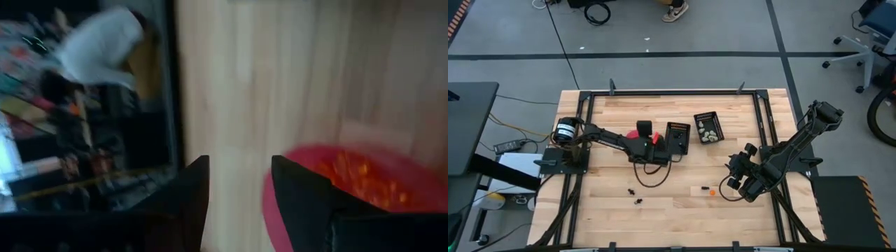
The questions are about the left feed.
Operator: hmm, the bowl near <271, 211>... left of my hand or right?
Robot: right
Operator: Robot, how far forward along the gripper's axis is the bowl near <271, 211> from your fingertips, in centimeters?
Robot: 4.7cm
